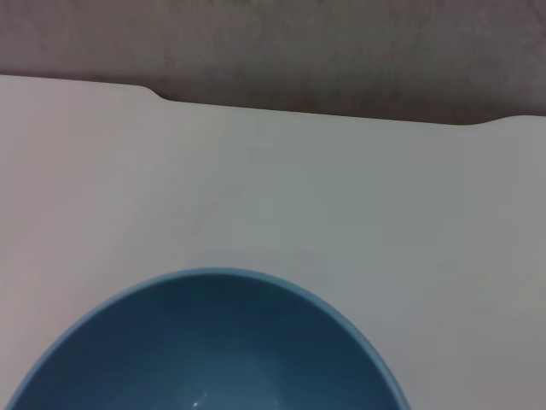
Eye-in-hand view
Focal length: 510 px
The camera depth at the spot at (308, 219) is 40 cm.
Depth-wise, of the spot at (236, 110) and the spot at (514, 306), the nearer is the spot at (514, 306).
As the crow flies, the spot at (308, 219) to the spot at (514, 306) is 16 cm.
